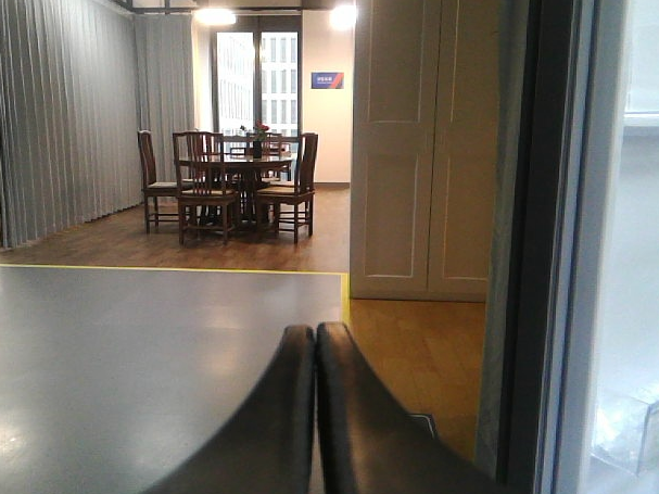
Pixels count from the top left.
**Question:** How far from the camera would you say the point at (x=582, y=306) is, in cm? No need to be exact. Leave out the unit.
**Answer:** 61

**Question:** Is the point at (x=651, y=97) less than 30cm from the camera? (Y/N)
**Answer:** N.

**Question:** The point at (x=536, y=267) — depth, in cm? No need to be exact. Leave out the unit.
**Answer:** 63

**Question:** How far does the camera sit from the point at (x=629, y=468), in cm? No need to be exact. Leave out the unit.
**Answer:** 62

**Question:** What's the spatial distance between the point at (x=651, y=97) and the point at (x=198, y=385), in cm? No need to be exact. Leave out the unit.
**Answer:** 216

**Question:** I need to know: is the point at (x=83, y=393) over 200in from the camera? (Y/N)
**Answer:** N.

